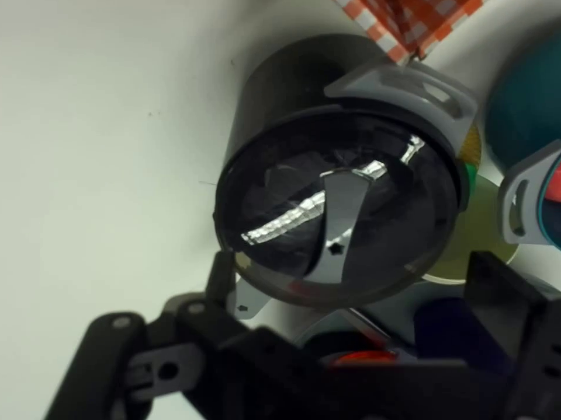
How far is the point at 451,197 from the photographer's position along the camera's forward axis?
18.8 cm

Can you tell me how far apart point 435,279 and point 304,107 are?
142 millimetres

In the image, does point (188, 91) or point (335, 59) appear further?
point (188, 91)

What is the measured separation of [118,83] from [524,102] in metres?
0.224

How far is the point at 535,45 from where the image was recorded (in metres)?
0.240

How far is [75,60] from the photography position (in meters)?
0.240

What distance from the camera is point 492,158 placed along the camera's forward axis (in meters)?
0.265

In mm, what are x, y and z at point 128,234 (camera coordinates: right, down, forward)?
(-117, 19, 327)

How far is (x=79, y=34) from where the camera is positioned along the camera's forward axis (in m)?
0.231

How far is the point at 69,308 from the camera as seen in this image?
1.251ft

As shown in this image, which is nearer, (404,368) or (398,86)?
(404,368)

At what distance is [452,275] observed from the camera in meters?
0.251

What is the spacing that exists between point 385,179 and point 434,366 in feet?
0.309

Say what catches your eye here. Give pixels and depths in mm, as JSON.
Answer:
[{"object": "lid", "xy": [387, 210], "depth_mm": 187}]

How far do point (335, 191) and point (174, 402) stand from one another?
411mm

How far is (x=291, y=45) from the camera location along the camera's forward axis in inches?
8.65

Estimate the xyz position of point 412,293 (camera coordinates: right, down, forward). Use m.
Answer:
(0.106, 0.068, 0.351)

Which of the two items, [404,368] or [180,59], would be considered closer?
[404,368]
